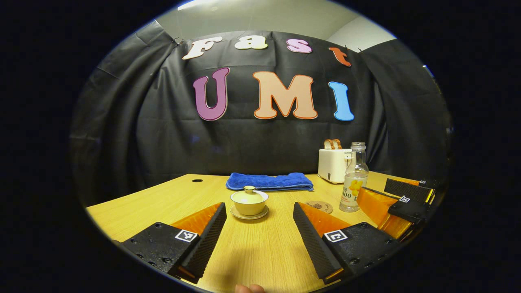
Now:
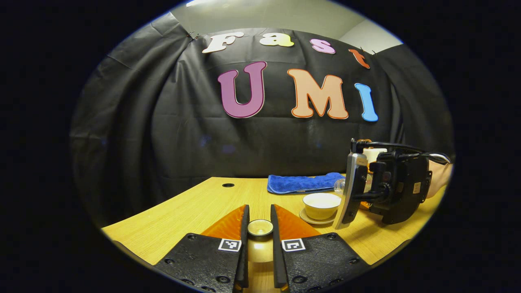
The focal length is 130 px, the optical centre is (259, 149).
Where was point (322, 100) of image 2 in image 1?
[288, 100]
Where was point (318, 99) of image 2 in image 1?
[283, 99]
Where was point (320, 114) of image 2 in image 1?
[285, 114]
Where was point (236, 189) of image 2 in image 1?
[203, 184]
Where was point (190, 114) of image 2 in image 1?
[169, 117]
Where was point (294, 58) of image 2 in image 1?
[265, 60]
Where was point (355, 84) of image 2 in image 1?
[329, 83]
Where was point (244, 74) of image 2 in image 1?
[212, 80]
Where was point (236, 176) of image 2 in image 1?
[209, 173]
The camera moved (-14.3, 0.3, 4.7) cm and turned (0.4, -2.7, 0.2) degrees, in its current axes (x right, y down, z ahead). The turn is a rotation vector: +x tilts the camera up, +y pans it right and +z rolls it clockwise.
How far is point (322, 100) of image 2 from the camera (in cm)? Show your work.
Match in image 1: (288, 100)
Lens distortion: too large to triangulate
Depth by eye ≈ 56.1 cm
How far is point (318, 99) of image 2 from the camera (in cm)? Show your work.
Match in image 1: (283, 99)
Lens distortion: too large to triangulate
Depth by eye ≈ 56.0 cm
